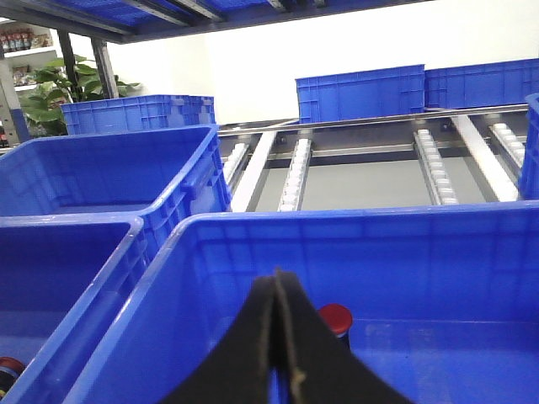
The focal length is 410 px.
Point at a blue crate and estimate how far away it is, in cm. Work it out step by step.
Position in the image: (386, 92)
Opposite edges: (299, 101), (422, 88)
Size in pixels = sqrt((422 - 299)^2 + (101 - 88)^2) = 124 px
Physical size: about 41.7 cm
Depth = focal length * physical size / size in pixels = 410 * 41.7 / 124 = 137.9 cm
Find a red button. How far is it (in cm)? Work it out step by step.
Position in the image: (335, 315)
Opposite edges: (328, 304), (348, 330)
Size in pixels = sqrt((348 - 328)^2 + (330 - 304)^2) = 33 px
Physical size: about 3.5 cm
Depth = focal length * physical size / size in pixels = 410 * 3.5 / 33 = 43.5 cm
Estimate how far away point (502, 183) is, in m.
0.74
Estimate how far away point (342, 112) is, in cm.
147.4
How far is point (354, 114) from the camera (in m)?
1.47
